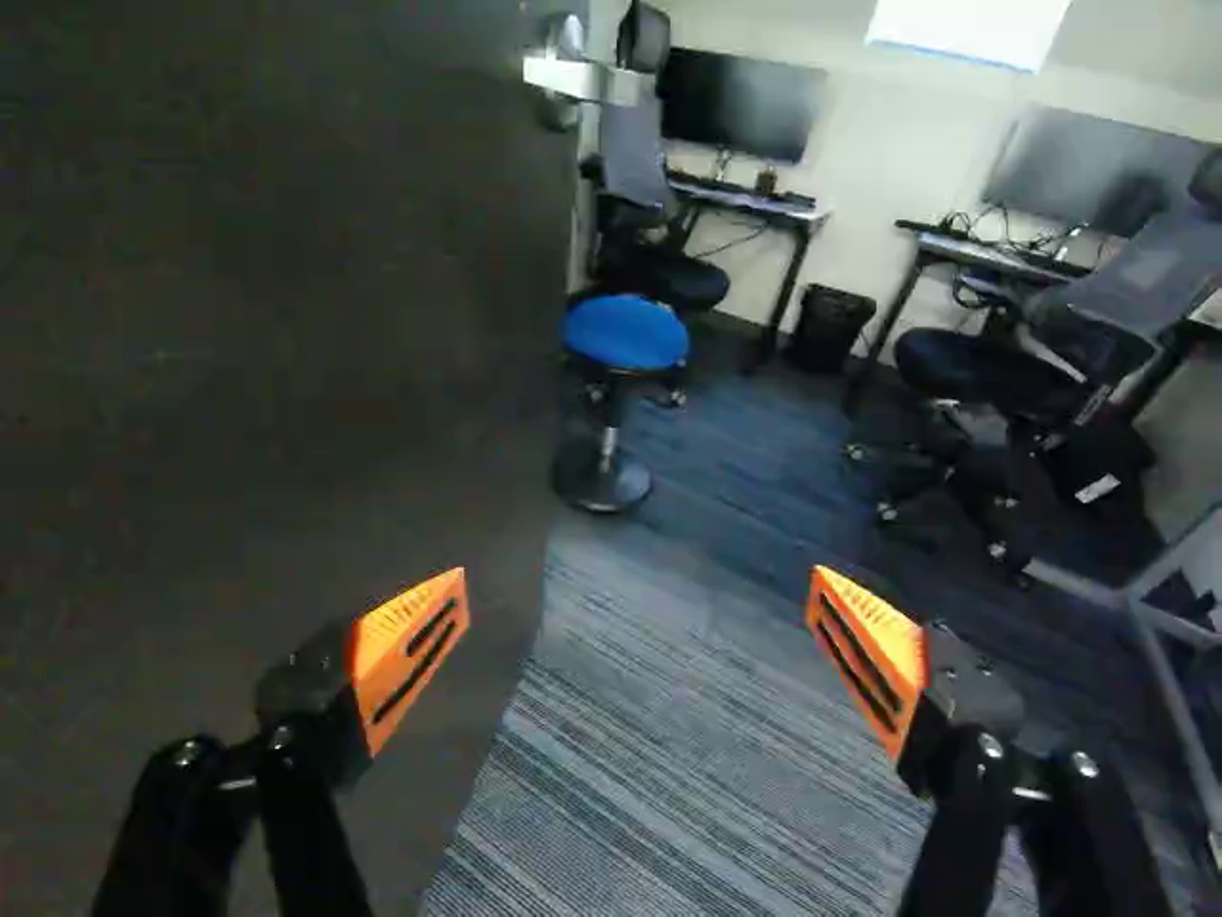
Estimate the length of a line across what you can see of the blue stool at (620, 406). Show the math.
True size ≈ 59.7 cm
Edge pixels: (612, 512), (629, 295)
Size in pixels = √((629 - 612)² + (512 - 295)²) = 218 px
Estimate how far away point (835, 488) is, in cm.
169.3
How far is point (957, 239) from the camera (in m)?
2.052
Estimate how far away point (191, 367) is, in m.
0.172
